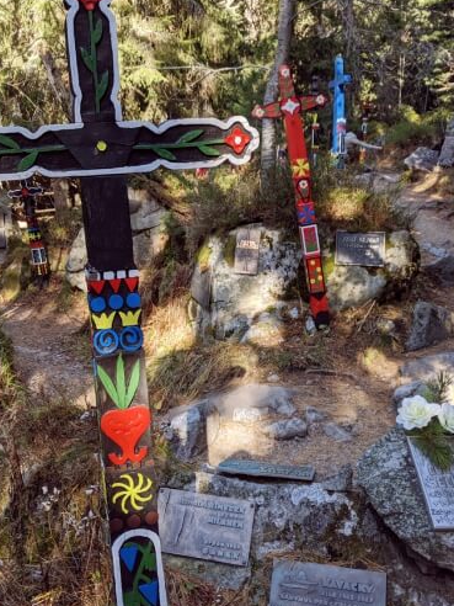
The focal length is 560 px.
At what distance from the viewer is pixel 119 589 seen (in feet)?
8.64

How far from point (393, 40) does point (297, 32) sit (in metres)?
5.66

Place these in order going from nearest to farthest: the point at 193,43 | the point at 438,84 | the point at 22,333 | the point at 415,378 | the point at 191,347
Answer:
1. the point at 415,378
2. the point at 191,347
3. the point at 22,333
4. the point at 193,43
5. the point at 438,84

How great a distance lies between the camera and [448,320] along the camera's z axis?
23.0 feet

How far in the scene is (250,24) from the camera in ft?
47.8

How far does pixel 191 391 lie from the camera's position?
6253mm

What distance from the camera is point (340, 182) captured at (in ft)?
25.2

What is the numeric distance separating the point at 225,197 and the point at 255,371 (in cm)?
271

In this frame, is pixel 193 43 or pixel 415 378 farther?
pixel 193 43

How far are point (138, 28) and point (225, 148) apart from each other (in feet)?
31.5

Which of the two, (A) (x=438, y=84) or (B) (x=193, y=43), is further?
(A) (x=438, y=84)

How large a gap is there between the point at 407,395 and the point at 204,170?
5.59 metres

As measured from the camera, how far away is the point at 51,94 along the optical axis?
36.4 feet

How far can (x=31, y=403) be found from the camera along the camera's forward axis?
582 cm

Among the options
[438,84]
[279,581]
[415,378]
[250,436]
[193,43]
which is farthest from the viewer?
[438,84]

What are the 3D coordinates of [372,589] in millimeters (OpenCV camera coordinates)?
(928, 1829, 3658)

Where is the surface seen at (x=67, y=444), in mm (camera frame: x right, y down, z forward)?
(-1427, 1253, 4967)

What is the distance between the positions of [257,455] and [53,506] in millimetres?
1716

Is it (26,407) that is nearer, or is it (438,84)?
(26,407)

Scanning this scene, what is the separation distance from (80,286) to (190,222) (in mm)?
2783

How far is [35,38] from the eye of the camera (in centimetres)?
1018

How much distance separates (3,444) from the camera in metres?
5.10

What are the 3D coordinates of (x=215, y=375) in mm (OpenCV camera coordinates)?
(-128, 819, 6384)
